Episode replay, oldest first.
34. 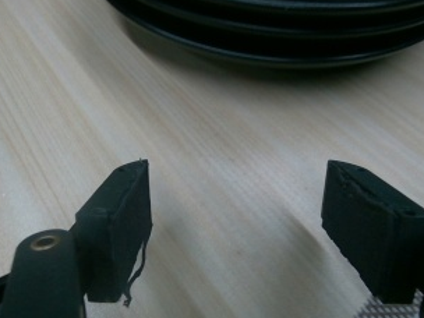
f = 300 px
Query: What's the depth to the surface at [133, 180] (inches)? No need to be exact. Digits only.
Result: 3
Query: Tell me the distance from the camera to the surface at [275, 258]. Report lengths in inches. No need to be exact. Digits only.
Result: 4
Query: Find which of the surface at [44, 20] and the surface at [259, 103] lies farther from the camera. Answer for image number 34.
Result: surface at [44, 20]
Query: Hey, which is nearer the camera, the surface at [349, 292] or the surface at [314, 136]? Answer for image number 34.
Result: surface at [349, 292]
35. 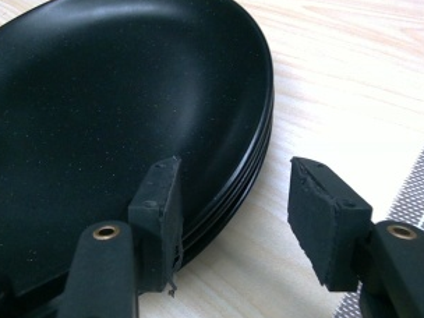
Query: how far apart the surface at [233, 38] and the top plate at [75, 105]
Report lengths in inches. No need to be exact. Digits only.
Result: 4
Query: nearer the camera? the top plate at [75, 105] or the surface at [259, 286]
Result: surface at [259, 286]
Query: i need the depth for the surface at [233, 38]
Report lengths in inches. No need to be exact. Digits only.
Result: 7
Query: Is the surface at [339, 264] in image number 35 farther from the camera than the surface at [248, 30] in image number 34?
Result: no
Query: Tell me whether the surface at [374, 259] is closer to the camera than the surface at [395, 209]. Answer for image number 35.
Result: yes
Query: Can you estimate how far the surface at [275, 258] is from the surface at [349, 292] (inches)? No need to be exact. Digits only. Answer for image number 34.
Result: 1
